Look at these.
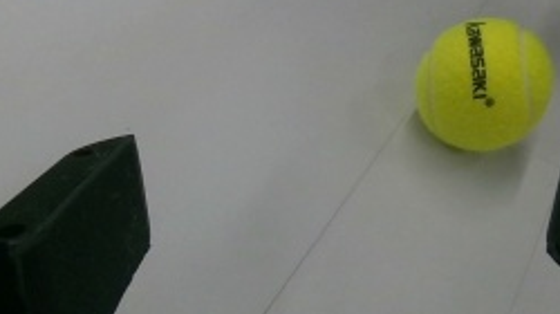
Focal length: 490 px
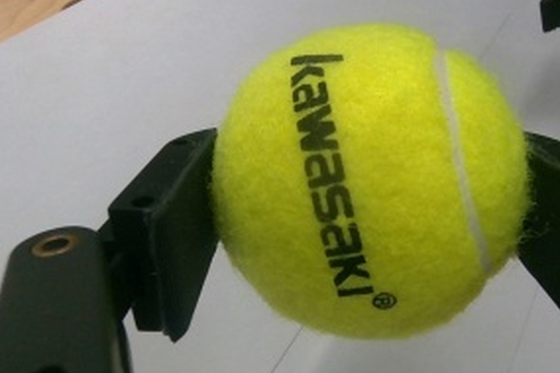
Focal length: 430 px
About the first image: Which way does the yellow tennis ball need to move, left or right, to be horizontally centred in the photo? Left
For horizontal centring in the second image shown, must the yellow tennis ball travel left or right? Left
